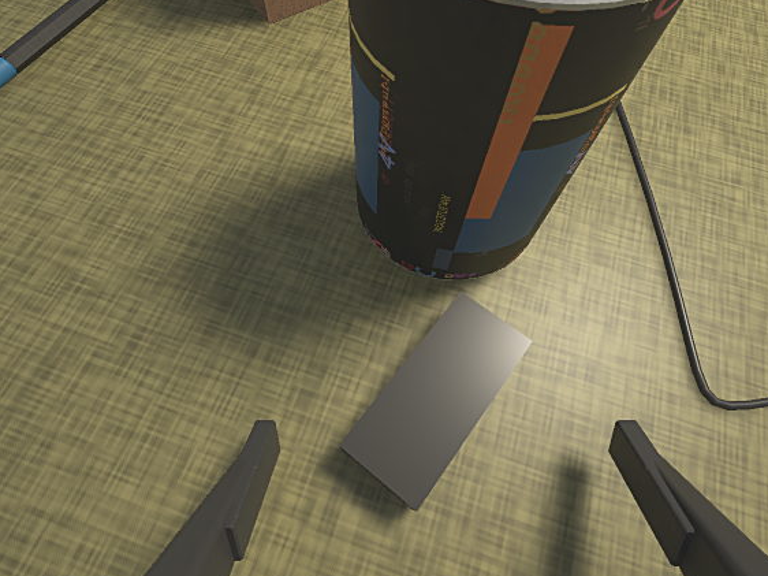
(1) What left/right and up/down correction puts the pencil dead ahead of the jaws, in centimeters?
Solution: Left: 17.7 cm, then up: 12.0 cm.
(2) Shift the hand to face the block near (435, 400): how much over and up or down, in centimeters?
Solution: Left: 0.2 cm, then up: 0.8 cm.
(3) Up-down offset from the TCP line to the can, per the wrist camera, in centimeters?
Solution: Up: 9.3 cm.
